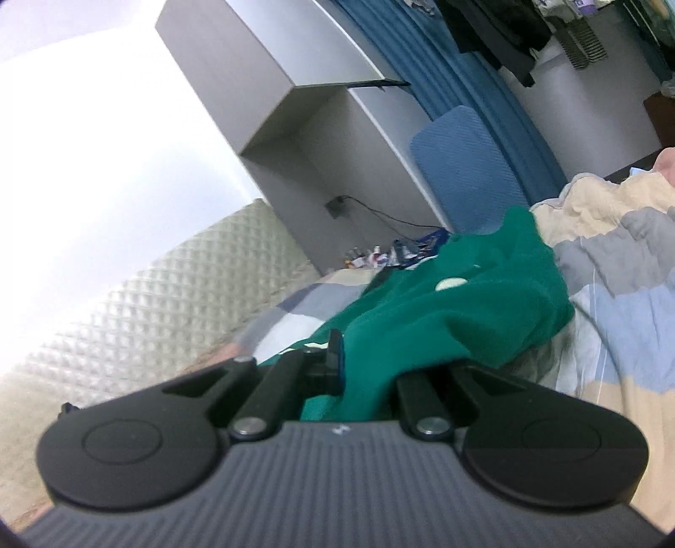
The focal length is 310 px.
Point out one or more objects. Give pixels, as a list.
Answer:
- green sweatshirt (463,303)
- bed (612,312)

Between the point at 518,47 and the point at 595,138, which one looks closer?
the point at 518,47

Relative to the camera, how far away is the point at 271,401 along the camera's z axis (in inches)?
2.57

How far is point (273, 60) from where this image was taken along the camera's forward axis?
1.058 metres

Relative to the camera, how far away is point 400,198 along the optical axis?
160.3 centimetres

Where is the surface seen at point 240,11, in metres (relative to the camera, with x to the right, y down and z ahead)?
(-0.466, -1.161, 1.011)

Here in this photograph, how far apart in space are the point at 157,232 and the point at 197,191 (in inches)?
11.31

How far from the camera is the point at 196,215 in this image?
1239 millimetres

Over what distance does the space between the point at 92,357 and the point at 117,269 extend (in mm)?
353

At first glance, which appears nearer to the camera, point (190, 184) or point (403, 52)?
point (190, 184)

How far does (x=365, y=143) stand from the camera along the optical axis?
1.522 m

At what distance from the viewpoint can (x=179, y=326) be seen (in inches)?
38.12

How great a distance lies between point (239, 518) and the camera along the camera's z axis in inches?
1.33

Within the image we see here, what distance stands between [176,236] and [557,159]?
7.792ft

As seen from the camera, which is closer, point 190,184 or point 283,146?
point 190,184

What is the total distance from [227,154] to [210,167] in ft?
0.467

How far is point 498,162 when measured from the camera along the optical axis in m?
1.188

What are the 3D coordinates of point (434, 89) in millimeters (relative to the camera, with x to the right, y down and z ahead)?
(628, -1217, 1849)
